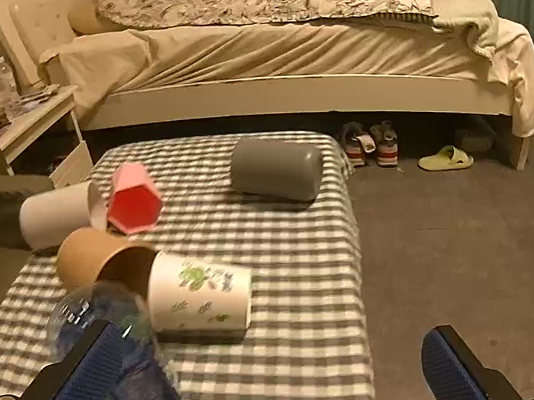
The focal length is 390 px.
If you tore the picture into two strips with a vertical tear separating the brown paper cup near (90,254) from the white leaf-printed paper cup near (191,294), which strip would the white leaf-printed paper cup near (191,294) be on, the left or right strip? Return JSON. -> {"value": "right"}
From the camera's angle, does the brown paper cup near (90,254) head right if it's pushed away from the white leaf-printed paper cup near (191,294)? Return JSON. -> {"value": "no"}
